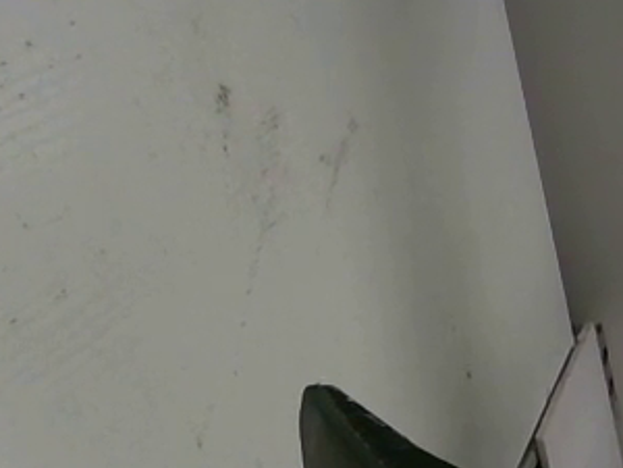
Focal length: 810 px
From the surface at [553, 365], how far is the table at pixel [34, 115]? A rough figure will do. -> Estimated: 48 cm.
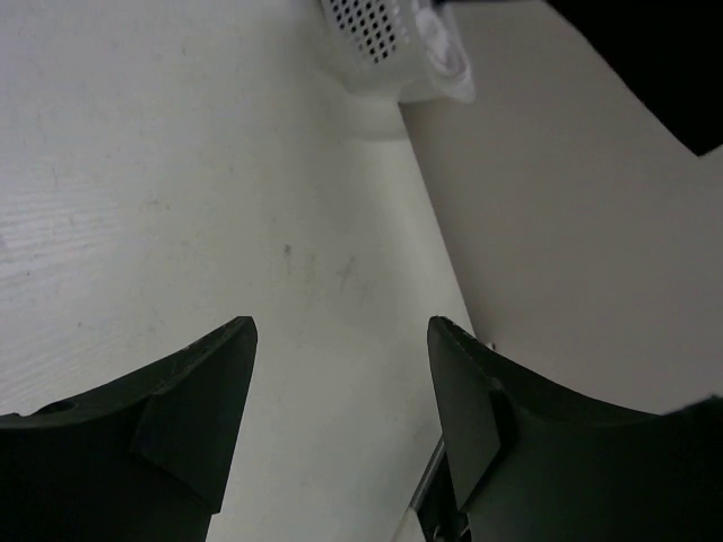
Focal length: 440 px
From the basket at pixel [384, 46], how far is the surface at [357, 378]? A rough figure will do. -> Estimated: 36 cm.
